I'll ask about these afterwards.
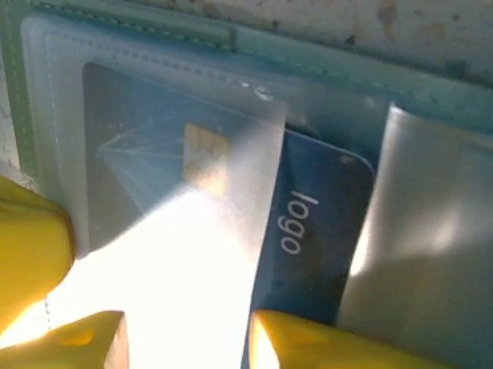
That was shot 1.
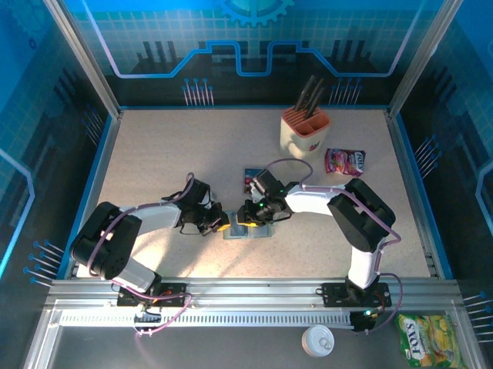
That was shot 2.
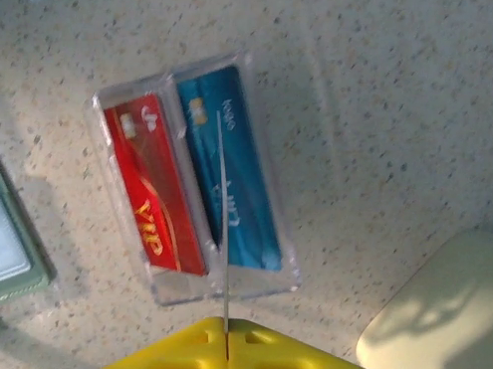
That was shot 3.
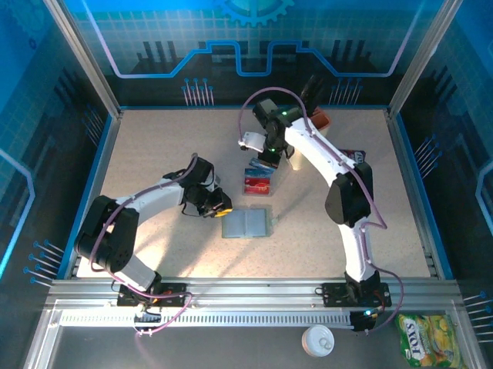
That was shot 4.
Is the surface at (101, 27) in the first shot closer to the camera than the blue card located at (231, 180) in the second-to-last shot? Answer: yes
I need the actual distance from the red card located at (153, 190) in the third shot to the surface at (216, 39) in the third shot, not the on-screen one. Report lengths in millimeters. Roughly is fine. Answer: 88
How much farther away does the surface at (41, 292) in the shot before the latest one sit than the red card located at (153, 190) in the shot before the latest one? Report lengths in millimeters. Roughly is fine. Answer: 37
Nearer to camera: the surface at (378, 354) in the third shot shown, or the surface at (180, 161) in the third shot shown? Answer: surface at (180, 161) in the third shot shown
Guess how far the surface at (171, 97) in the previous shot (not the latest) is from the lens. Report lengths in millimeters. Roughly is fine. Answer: 154
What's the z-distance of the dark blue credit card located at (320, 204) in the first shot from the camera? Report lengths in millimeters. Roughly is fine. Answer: 77
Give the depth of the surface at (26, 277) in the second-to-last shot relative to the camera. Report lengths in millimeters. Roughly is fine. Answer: 210
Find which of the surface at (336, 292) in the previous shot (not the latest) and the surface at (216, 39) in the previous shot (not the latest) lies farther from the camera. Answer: surface at (336, 292) in the previous shot (not the latest)
